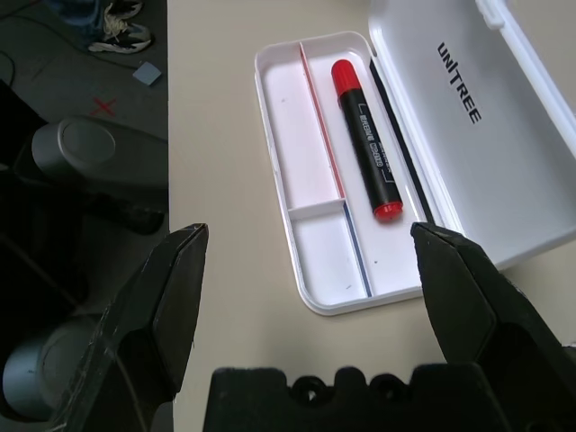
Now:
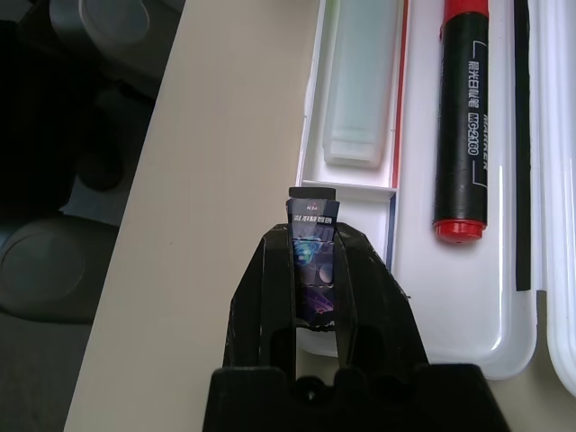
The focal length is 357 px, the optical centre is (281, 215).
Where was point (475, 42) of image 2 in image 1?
[360, 105]
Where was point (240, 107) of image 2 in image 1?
[229, 179]
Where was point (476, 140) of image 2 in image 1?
[379, 157]
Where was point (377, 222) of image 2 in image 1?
[340, 224]
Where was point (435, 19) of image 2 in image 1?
[332, 96]
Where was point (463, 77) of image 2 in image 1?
[360, 125]
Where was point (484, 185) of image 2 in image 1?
[393, 181]
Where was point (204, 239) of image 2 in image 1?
[234, 268]
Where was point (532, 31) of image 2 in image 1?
[387, 91]
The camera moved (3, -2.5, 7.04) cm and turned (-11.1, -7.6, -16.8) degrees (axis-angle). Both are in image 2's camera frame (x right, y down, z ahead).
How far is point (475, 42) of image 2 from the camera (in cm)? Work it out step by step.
Same point in image 1: (360, 105)
Lens distortion: small
With the camera's turn undone = (360, 105) rotated by (11.1, 7.6, 16.8) degrees = (463, 57)
Disparity in y = 57 - 42 = 15 px
Pixels from centre = 57 - 215 = -158 px
Depth = (focal length × move down - pixels from centre × move ahead) / disparity = (357 × (-2.5) - (-158) × 7.04) / 15 = (-892.5 - (-1112.32)) / 15 = 219.82 / 15 = 14.7 cm
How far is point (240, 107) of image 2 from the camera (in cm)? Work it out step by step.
Same point in image 1: (229, 179)
Lens distortion: small
With the camera's turn undone = (229, 179) rotated by (11.1, 7.6, 16.8) degrees = (298, 101)
Disparity in x = 298 - 240 = 58 px
Pixels from centre = 298 - 281 = 17 px
Depth = (focal length × move right - pixels from centre × move ahead) / disparity = (357 × 3 - 17 × 7.04) / 58 = (1071 - 119.68) / 58 = 951.32 / 58 = 16.4 cm
